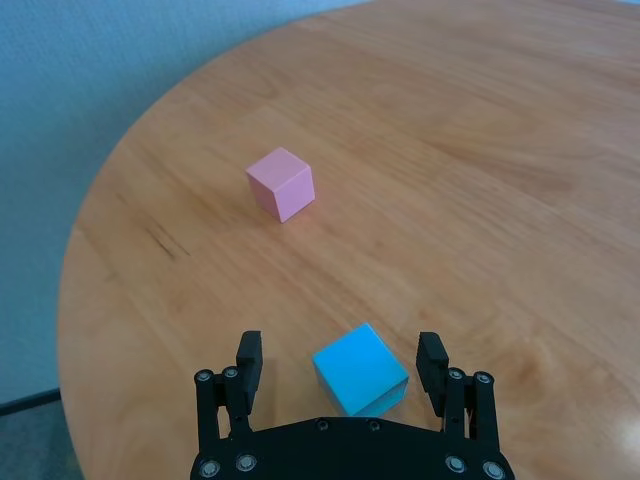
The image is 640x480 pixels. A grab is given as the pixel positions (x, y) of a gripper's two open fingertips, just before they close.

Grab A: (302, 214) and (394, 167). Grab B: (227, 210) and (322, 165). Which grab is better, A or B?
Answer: B

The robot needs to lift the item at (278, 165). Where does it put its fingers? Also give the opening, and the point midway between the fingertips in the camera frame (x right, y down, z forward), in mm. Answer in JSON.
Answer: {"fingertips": [[232, 224], [318, 160]], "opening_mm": 79, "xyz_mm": [-25, -36, 268]}

